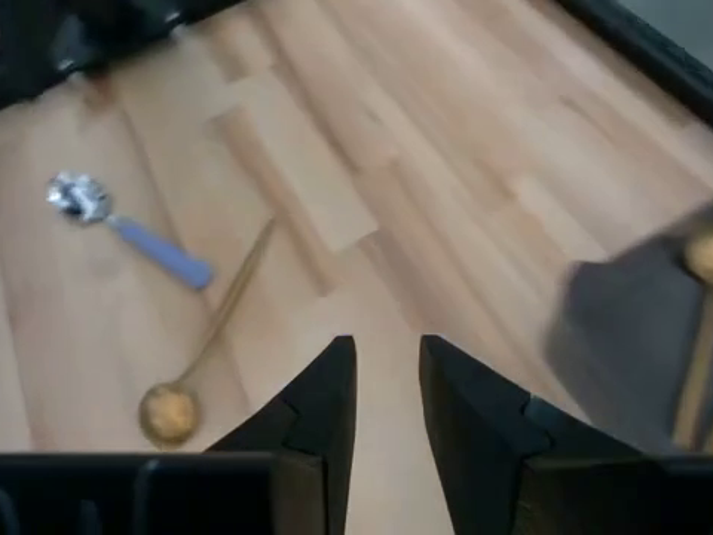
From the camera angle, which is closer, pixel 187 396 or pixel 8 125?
pixel 187 396

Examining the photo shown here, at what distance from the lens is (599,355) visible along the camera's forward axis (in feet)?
0.97

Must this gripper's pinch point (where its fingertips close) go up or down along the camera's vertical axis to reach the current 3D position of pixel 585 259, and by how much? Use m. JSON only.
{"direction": "up", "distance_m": 0.024}

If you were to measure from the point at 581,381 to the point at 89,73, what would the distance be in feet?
1.63

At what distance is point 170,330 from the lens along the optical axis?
331 millimetres

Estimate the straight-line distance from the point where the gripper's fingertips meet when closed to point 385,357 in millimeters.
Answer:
202

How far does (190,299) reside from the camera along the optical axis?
0.34 m

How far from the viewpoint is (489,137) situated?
378mm

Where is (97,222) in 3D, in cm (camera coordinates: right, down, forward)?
(-20.7, -3.6, 38.0)

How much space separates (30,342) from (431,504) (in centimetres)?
29.4

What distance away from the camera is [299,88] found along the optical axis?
42.2cm

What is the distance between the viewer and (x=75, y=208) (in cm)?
37.9

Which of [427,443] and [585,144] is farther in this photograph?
[585,144]

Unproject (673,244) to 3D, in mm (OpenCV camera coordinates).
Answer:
(211, -15, 321)

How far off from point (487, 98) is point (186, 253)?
26.9cm

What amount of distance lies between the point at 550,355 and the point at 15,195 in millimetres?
437

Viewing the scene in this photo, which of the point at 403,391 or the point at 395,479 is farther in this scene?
the point at 403,391

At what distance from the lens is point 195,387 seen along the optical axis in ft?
1.02

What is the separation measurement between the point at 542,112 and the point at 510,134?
3.5 cm

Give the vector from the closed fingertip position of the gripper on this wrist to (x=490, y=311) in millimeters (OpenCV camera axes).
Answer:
(78, 10, 205)

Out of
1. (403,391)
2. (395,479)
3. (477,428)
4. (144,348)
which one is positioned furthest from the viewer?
(144,348)

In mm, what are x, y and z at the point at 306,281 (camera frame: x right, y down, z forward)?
(-35, 10, 337)

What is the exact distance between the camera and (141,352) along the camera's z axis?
32.6cm

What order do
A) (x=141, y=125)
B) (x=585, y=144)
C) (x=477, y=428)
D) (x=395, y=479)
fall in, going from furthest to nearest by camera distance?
(x=141, y=125) > (x=585, y=144) > (x=395, y=479) > (x=477, y=428)

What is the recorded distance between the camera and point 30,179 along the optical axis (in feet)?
1.34

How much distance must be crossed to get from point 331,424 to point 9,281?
0.40 m

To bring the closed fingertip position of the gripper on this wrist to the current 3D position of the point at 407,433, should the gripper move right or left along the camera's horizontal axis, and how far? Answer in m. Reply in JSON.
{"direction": "right", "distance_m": 0.021}
